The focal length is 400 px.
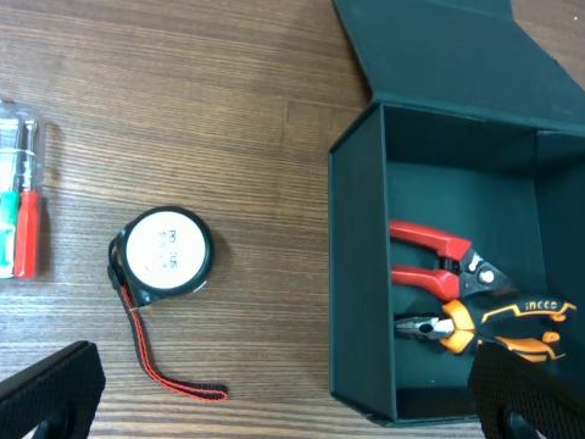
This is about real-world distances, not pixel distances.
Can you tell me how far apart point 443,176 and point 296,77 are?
0.14 m

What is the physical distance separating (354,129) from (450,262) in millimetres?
125

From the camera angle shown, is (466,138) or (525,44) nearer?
(466,138)

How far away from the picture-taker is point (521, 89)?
0.29m

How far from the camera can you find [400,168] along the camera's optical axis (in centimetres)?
32.2

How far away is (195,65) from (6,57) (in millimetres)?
125

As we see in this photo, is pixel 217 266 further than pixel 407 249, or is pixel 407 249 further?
pixel 407 249

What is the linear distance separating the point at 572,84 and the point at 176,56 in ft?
1.03

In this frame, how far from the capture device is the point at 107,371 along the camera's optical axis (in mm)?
237

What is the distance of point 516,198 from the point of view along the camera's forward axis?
1.136 feet

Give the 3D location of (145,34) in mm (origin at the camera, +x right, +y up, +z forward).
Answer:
(-109, 138, 293)

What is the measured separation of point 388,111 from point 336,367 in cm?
17.0

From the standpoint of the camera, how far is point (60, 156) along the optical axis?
0.845 feet

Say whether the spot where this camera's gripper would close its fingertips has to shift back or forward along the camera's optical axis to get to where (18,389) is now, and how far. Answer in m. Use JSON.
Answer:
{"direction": "back", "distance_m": 0.027}

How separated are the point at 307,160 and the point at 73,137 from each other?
0.16 meters

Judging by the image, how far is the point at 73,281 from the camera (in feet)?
0.80

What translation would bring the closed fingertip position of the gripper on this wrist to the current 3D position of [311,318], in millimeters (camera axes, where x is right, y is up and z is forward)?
(15, -35, 182)

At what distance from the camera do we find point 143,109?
27.9 centimetres

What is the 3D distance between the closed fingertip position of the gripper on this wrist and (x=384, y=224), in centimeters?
13.9

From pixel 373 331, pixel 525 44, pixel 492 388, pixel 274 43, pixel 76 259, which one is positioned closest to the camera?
pixel 492 388

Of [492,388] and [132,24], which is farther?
[132,24]

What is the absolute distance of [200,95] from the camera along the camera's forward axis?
0.961 ft

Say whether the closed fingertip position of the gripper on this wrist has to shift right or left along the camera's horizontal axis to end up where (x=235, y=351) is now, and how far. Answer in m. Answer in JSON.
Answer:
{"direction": "left", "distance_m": 0.036}

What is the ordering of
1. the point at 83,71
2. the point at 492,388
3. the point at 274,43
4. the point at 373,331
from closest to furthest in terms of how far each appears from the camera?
the point at 492,388, the point at 373,331, the point at 83,71, the point at 274,43

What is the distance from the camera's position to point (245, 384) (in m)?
0.26

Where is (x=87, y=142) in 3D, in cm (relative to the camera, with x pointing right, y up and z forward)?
(-13.8, 5.2, 26.4)

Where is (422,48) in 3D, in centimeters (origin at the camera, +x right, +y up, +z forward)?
(9.7, 12.7, 29.4)
